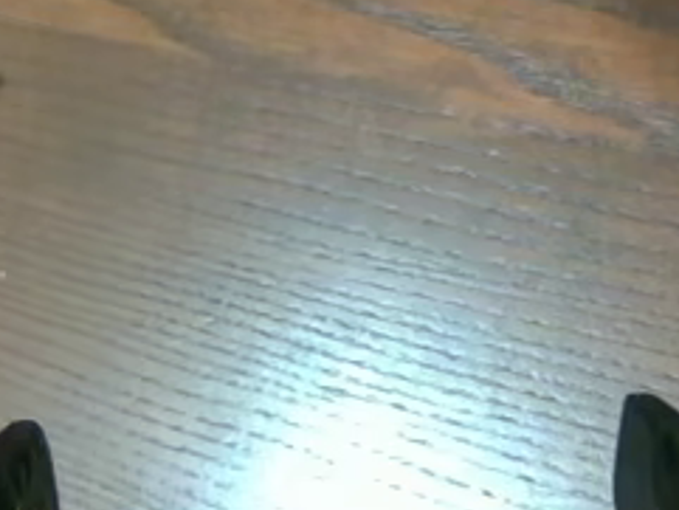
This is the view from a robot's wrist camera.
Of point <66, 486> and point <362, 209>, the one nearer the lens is point <362, 209>.
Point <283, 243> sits 22 cm from the camera.
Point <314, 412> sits 22 cm from the camera.
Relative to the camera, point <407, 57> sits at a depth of 20 cm.
